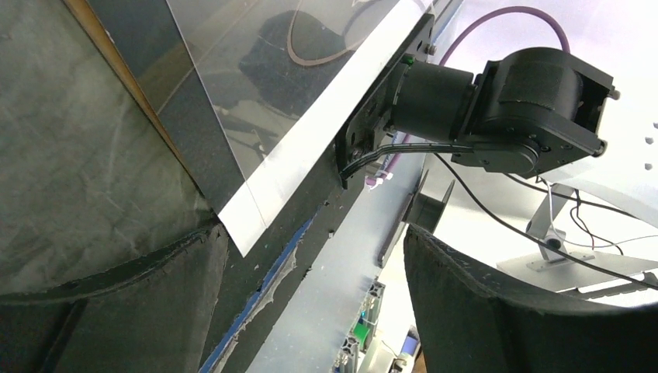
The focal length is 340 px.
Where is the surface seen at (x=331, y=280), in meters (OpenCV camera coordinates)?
(0.004, 0.099, 0.359)

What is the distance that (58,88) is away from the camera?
77 mm

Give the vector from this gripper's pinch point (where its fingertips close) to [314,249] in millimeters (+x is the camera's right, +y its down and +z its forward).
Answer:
(-5, 31, 119)

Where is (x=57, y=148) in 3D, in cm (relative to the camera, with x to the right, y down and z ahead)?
(-6.6, -1.0, 8.1)

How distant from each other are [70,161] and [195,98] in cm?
4.2

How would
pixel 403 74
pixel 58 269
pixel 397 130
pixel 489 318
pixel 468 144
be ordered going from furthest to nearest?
pixel 397 130 > pixel 403 74 > pixel 468 144 > pixel 58 269 > pixel 489 318

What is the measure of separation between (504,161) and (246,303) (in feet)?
0.657

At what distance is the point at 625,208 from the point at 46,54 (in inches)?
13.64

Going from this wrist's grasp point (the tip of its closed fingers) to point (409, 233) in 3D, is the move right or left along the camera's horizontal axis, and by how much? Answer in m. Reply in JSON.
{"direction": "right", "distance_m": 0.039}

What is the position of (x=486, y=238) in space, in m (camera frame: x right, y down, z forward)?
(0.443, 0.141, 0.934)

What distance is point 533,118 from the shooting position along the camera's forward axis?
0.711 feet

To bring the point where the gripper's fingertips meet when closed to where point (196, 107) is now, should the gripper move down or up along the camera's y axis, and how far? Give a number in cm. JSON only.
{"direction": "up", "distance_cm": 4.5}

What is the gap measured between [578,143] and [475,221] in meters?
0.799

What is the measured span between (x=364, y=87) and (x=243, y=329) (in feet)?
0.595

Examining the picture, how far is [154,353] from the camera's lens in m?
0.086

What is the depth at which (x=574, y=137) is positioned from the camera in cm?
21.6

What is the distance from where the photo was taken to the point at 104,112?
0.289 ft

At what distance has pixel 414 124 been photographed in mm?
280

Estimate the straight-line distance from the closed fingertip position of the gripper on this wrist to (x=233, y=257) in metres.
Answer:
0.050

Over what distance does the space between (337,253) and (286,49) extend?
0.233m

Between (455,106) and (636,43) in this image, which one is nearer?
(455,106)

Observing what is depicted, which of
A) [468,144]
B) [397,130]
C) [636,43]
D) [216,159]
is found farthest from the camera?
[636,43]

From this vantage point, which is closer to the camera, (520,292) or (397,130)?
(520,292)

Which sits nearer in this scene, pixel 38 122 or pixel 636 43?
pixel 38 122

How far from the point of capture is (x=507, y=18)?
0.475 m

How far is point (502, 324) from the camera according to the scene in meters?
0.063

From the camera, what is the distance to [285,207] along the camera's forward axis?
0.662 ft
